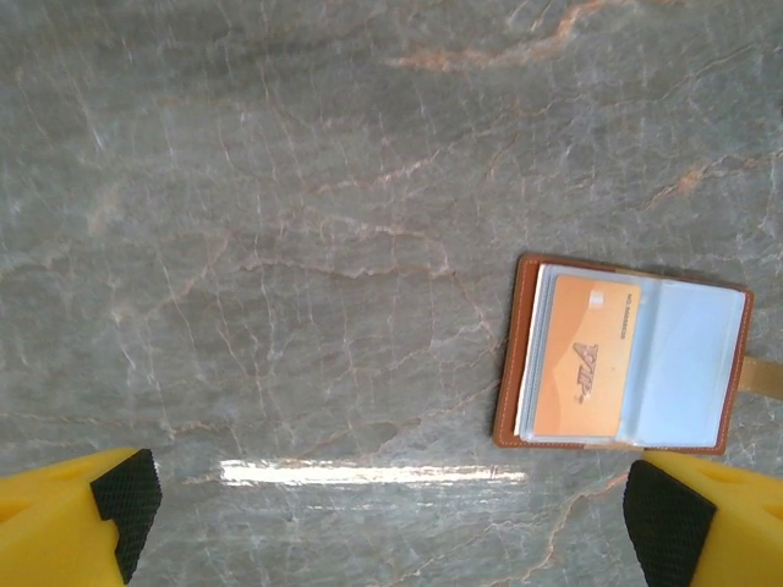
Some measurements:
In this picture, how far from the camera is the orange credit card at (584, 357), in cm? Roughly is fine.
26cm.
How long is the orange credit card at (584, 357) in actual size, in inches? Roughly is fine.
3in.
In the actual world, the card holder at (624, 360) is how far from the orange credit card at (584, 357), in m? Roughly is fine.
0.03m.
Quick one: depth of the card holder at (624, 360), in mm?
266mm.
